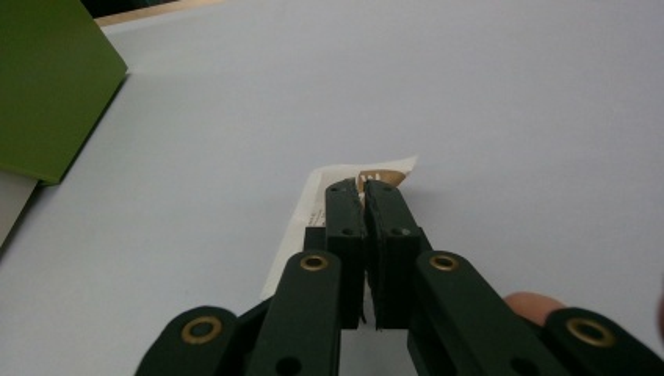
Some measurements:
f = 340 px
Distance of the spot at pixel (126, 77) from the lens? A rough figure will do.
around 11in
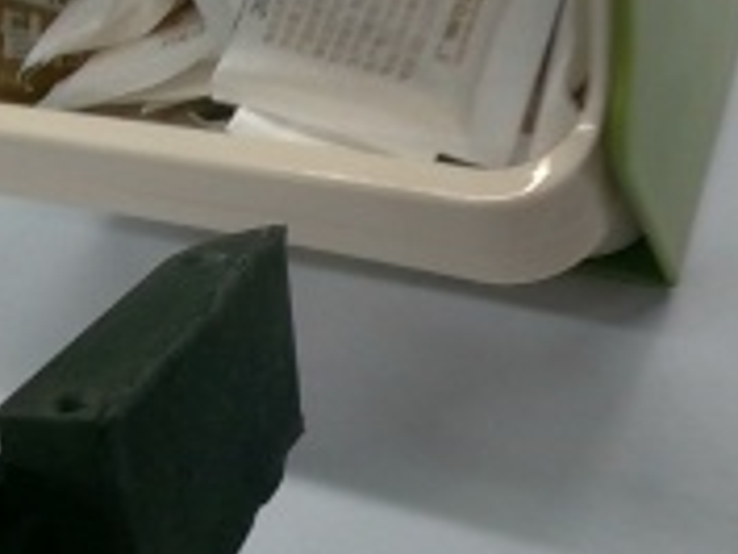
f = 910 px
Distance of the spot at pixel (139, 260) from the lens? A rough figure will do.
around 9in
